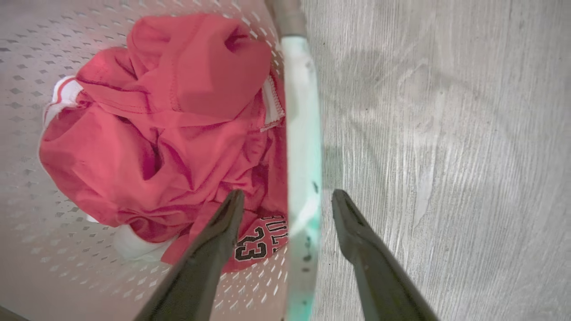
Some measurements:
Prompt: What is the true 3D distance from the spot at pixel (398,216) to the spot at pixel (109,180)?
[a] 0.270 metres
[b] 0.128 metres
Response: a

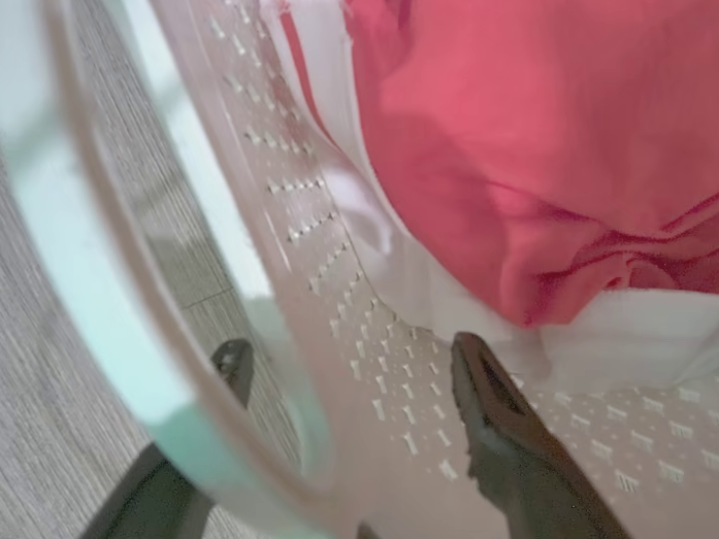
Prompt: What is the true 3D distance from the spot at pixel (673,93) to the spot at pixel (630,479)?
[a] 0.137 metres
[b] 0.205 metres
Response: a

